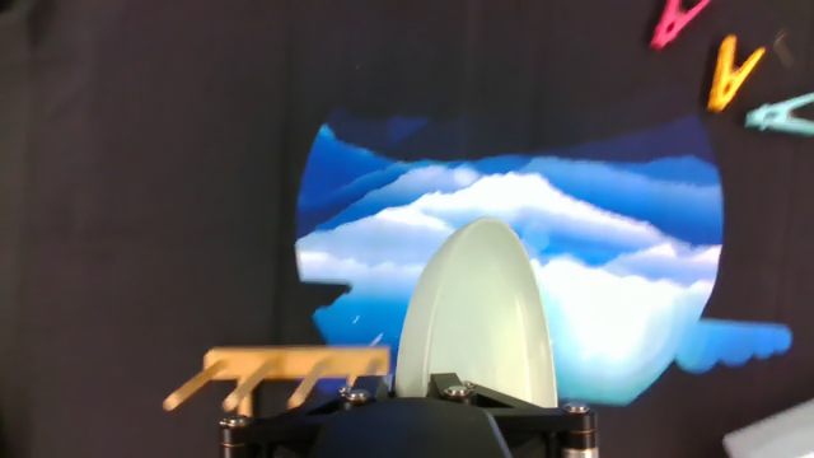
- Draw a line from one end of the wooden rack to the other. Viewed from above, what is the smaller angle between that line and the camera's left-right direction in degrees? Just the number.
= 0
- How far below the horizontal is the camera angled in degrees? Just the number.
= 87
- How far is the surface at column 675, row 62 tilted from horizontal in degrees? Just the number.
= 0
